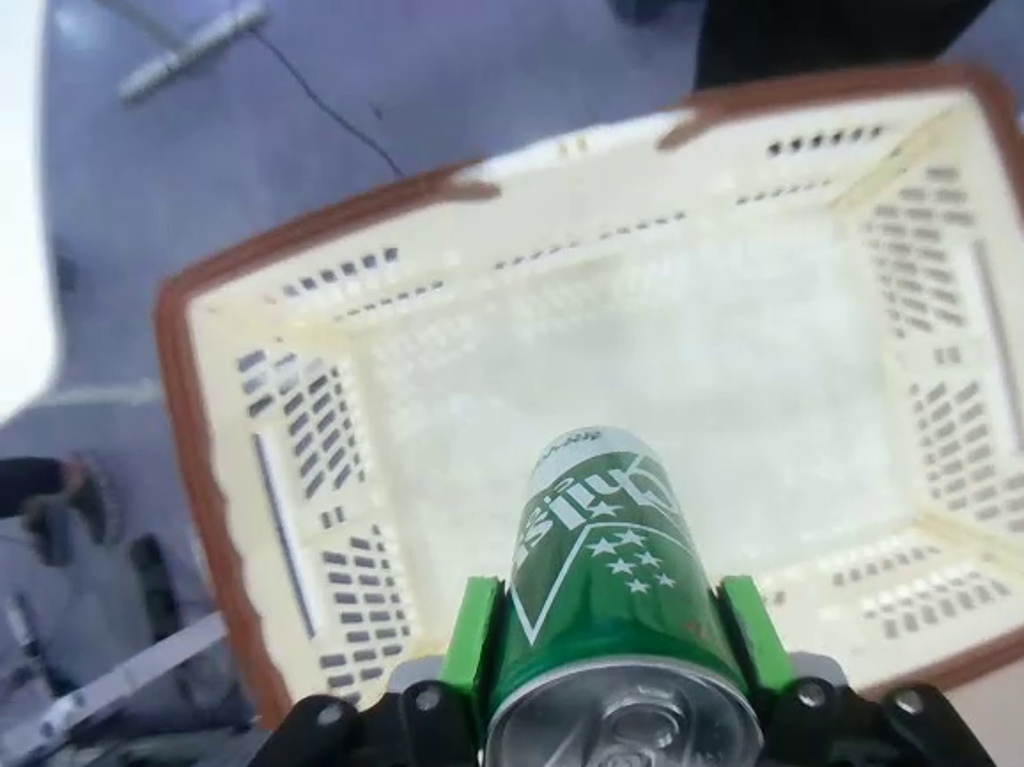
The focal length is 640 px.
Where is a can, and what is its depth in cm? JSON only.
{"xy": [624, 727], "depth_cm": 10.1}
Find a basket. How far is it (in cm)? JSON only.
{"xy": [798, 280], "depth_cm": 41.1}
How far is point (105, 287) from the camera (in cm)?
135.3
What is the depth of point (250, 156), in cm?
131.5
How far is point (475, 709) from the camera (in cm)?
10.3
